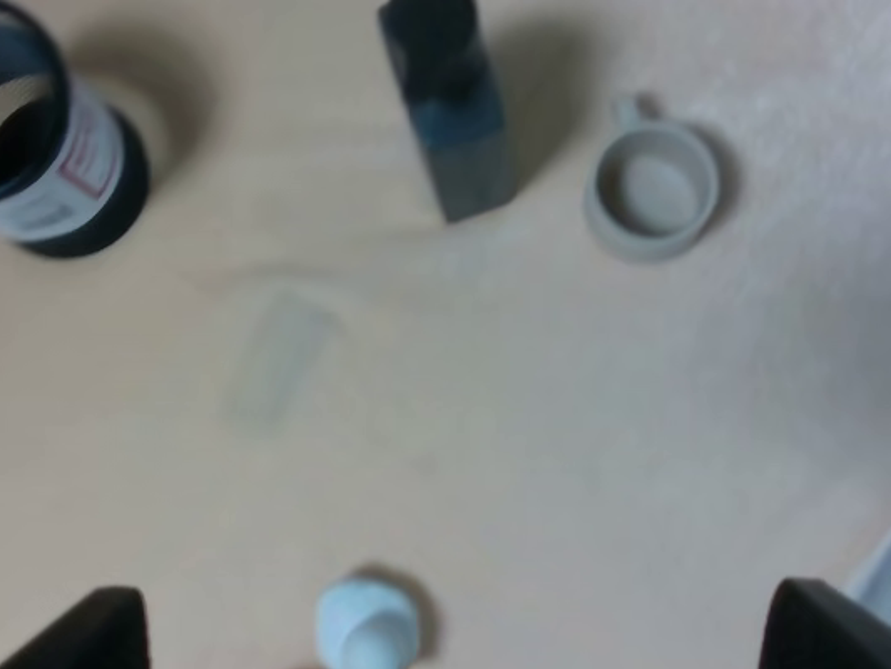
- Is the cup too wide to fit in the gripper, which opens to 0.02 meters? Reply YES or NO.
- YES
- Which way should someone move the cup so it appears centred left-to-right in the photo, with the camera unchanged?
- Left
